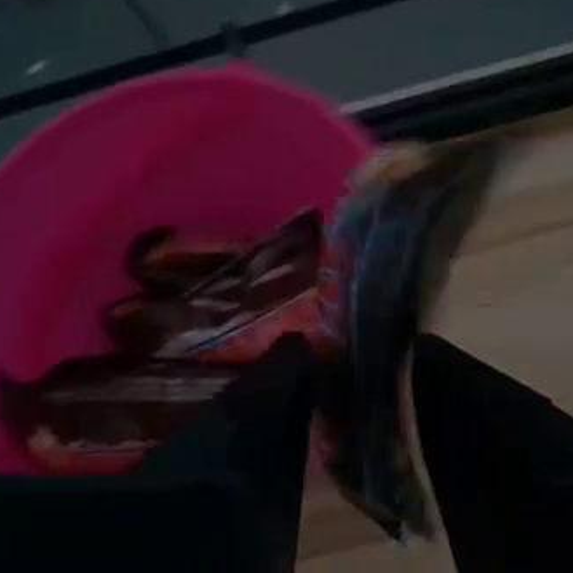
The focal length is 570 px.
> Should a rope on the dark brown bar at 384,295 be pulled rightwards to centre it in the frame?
no
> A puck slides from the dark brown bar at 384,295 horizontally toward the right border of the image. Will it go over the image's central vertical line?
no
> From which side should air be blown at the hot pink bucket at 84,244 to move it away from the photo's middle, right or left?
right
